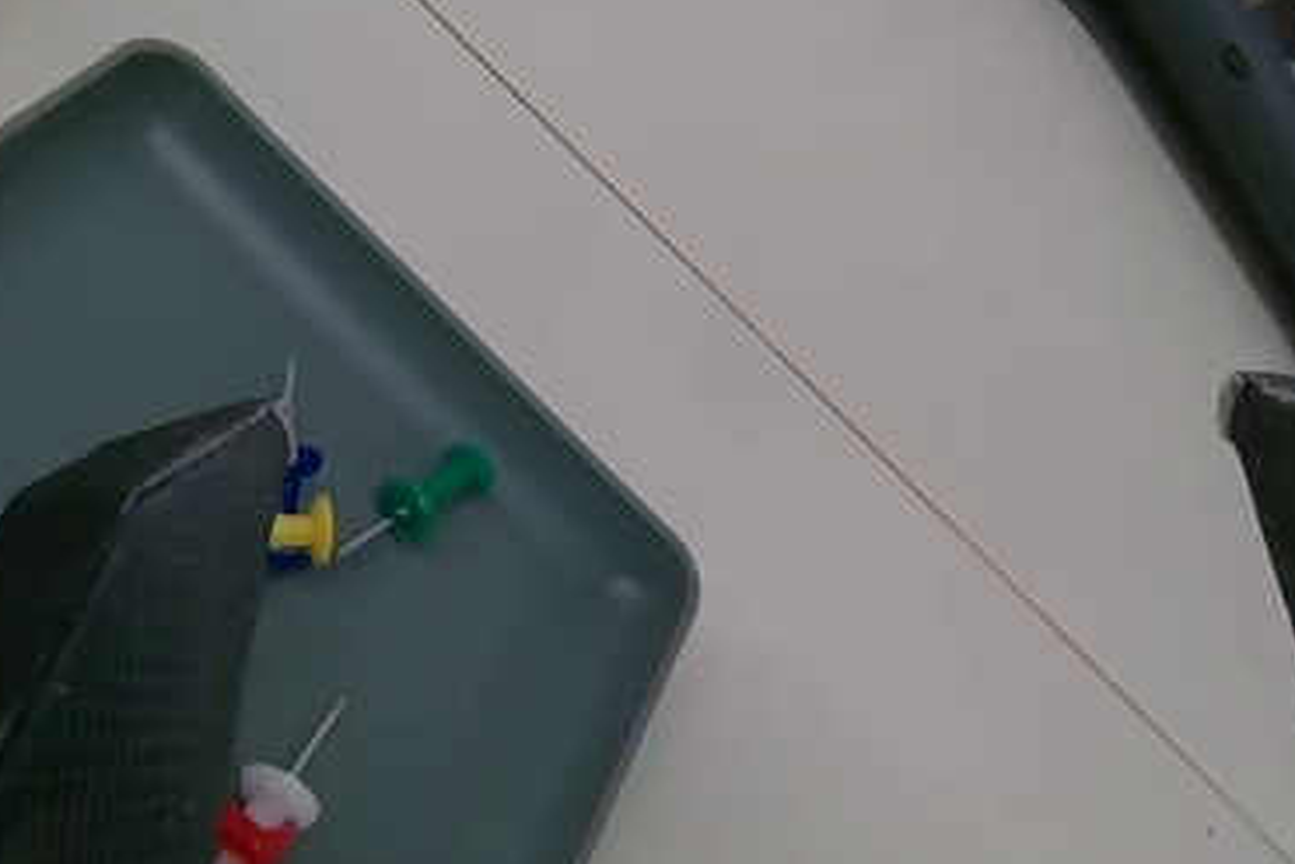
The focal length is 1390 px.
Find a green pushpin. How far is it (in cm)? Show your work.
Pixel: (411, 501)
Edge pixels: (372, 541), (482, 448)
Size in pixels = √((482 - 372)² + (541 - 448)²) = 144 px
Real size ≈ 1.9 cm
Depth = focal length · real size / size in pixels = 1390 · 1.9 / 144 = 18.3 cm
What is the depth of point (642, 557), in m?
0.193
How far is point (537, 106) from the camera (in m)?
0.239
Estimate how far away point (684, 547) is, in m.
0.194
